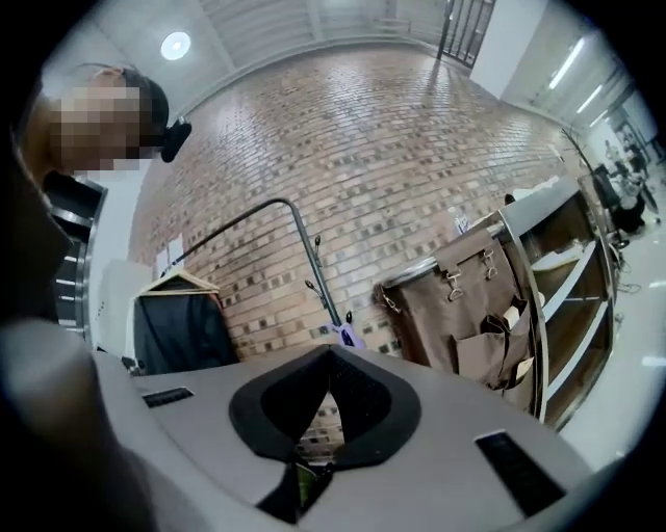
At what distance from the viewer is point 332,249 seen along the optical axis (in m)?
0.78

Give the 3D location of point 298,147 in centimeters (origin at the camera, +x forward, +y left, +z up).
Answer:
(94.8, 24.8, 84.0)

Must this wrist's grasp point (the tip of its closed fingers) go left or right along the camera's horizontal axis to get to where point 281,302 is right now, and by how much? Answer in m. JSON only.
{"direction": "left", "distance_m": 0.256}

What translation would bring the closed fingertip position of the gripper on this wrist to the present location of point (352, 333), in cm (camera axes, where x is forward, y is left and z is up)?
(35.4, -6.6, -15.7)

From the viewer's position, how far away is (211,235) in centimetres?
66.6

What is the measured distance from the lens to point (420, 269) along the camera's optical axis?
1.004 feet

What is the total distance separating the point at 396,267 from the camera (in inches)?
28.55

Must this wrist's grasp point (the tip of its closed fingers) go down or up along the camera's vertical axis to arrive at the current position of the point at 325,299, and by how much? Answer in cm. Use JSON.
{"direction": "down", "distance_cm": 6.1}

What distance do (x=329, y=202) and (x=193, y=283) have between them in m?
0.91

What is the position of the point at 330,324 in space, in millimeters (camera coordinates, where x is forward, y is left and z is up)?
(719, 13, -283)

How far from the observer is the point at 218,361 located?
622 millimetres

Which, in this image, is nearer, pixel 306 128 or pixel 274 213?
pixel 274 213

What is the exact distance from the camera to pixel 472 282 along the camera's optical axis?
275 mm

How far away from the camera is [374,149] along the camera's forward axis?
0.87m

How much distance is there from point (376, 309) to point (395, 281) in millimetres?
395

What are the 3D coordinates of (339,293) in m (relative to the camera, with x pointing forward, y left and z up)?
(0.738, -0.032, -0.135)

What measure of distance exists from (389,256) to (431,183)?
1.762ft

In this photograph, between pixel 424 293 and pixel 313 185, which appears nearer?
pixel 424 293

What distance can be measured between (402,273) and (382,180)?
0.71m

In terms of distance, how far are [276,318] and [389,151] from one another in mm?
1208

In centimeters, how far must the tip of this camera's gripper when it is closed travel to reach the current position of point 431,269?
28.8

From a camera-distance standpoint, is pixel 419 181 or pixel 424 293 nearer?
pixel 424 293

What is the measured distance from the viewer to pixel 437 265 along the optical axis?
28.3 cm

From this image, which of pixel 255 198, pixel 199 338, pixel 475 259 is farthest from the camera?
pixel 255 198

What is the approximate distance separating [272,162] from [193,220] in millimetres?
772

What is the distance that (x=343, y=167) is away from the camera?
86.4cm

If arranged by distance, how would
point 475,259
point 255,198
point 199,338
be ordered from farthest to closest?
1. point 255,198
2. point 199,338
3. point 475,259
